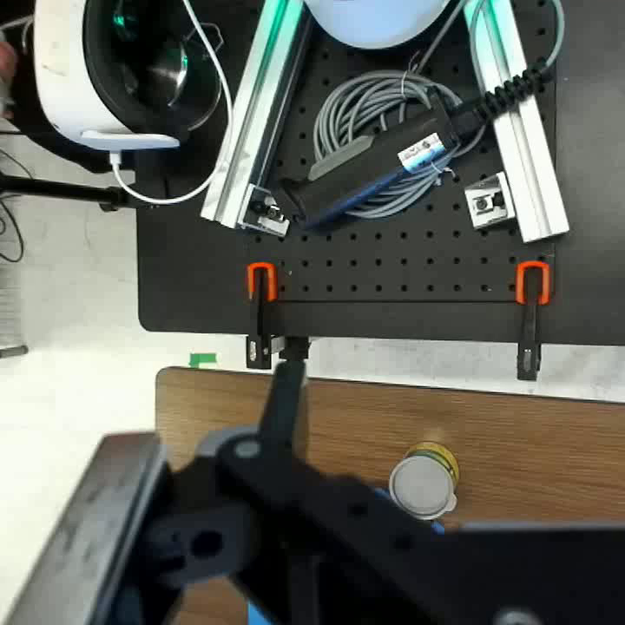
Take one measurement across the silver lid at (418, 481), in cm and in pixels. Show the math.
Actual size ≈ 6.2 cm
Endpoints: (407, 459), (436, 517)
Size in the image = √((436 − 407)² + (517 − 459)²) = 65 px
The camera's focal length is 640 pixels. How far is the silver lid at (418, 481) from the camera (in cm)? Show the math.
Distance from the camera = focal length × actual size / size in the image = 640 × 6.2 / 65 = 61.0 cm
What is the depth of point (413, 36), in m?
0.596
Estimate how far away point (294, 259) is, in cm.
67.3
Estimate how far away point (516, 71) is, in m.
0.551
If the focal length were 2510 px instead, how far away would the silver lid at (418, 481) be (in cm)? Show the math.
Distance from the camera = focal length × actual size / size in the image = 2510 × 6.2 / 65 = 239.4 cm
